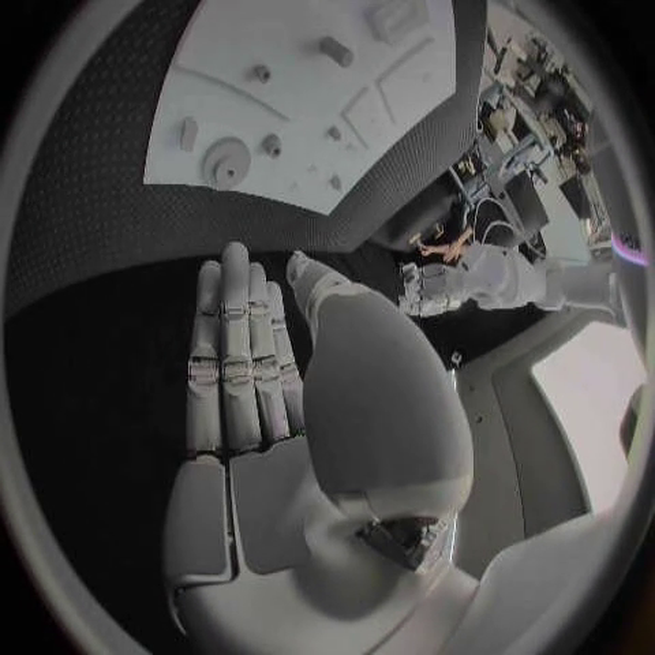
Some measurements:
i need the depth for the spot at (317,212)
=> Maybe 404 mm.
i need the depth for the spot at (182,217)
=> Maybe 198 mm.
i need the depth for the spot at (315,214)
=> Maybe 414 mm.
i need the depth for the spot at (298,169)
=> Maybe 257 mm.
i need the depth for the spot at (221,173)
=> Maybe 166 mm.
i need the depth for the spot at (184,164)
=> Maybe 141 mm.
